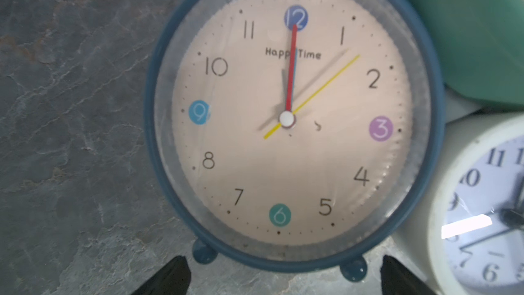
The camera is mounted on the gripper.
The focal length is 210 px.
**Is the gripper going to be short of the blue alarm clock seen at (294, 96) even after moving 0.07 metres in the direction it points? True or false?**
False

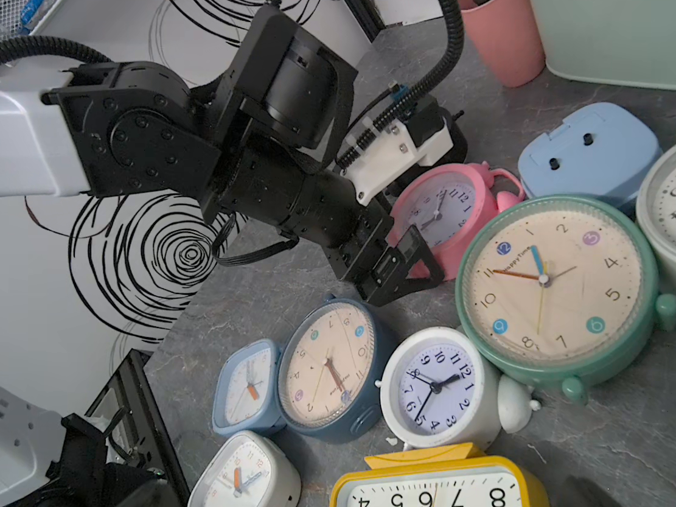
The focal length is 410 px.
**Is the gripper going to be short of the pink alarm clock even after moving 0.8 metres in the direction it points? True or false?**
False

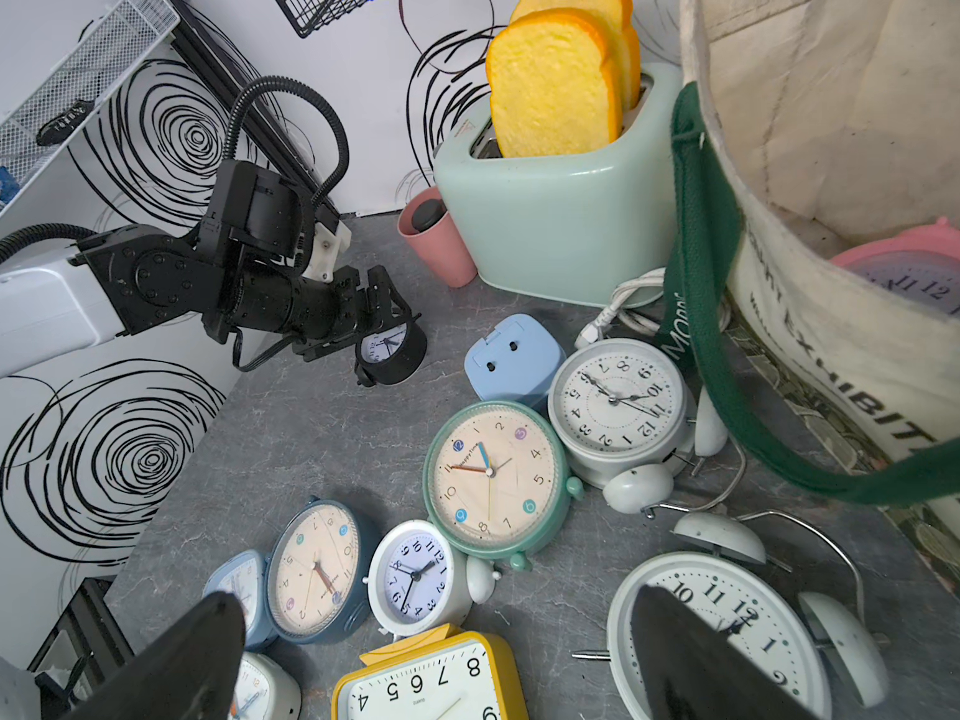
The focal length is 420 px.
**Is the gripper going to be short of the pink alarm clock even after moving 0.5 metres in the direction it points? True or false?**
False

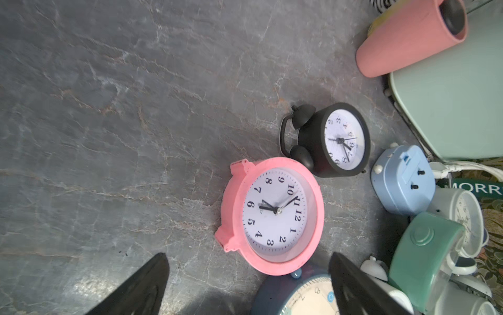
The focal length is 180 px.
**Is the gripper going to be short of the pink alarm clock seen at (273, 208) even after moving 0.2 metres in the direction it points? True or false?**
False

